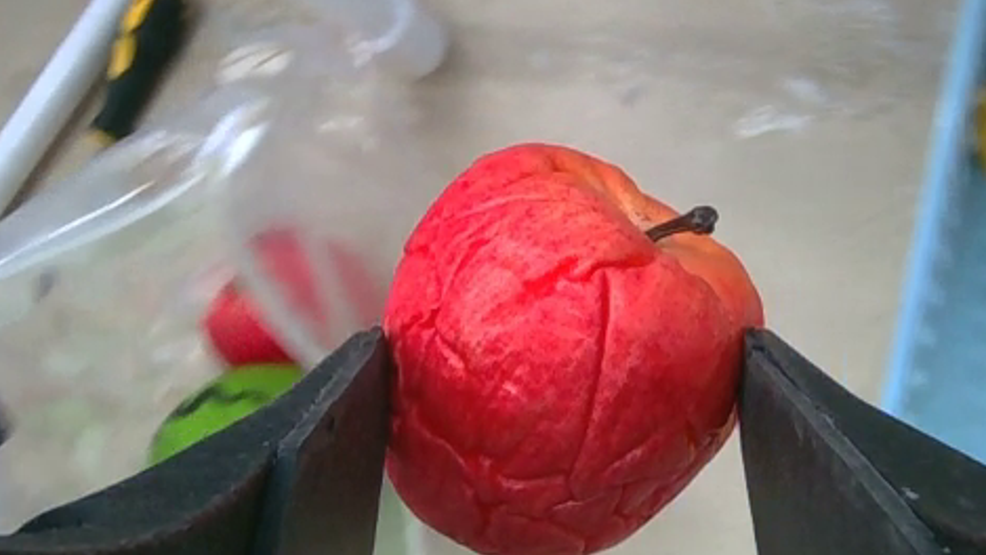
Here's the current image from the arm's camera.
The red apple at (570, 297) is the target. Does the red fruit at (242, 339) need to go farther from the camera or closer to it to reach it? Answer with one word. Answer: closer
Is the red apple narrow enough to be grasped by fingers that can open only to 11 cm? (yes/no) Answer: yes
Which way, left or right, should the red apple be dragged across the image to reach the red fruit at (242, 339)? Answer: left
